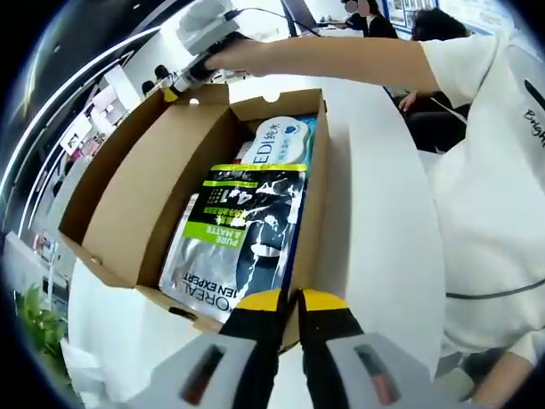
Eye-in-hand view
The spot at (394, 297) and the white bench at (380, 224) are 0.08 metres apart.
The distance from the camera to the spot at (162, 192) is 0.19 metres.
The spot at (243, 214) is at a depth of 0.18 metres.
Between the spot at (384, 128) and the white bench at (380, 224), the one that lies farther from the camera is the spot at (384, 128).
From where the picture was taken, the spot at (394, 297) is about 0.14 metres away.
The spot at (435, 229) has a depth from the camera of 0.16 metres.
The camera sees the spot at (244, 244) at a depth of 0.16 metres.
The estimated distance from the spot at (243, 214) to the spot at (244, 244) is 0.03 metres.
